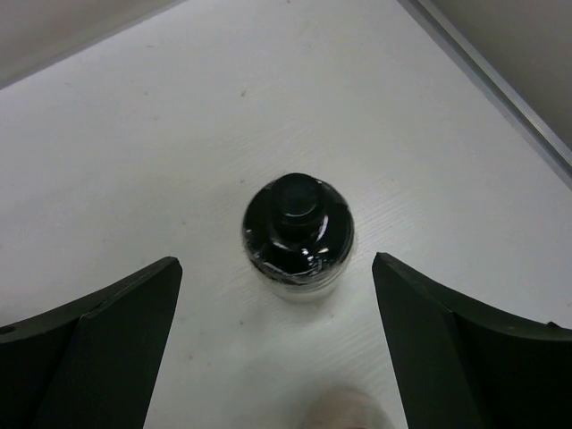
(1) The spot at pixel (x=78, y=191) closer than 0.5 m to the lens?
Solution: yes
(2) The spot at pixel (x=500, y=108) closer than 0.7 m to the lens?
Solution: yes
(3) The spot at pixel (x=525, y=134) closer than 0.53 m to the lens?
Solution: yes
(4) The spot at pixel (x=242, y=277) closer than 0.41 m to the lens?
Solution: yes
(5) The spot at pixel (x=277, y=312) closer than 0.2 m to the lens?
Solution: no
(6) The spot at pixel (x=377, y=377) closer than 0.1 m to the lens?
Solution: no
